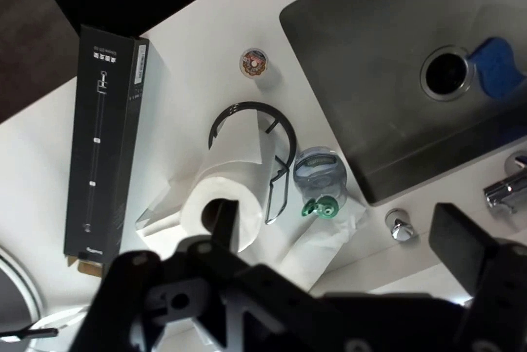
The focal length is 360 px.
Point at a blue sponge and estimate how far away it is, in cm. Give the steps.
Location: (491, 57)
Endpoints: (484, 42), (509, 93)
Size in the image = √((509 - 484)² + (93 - 42)²) = 57 px
Actual size ≈ 12.1 cm
Depth = focal length · actual size / size in the image = 360 · 12.1 / 57 = 76.4 cm
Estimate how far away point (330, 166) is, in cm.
57.7
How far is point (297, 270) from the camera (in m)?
0.73
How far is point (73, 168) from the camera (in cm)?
64.2
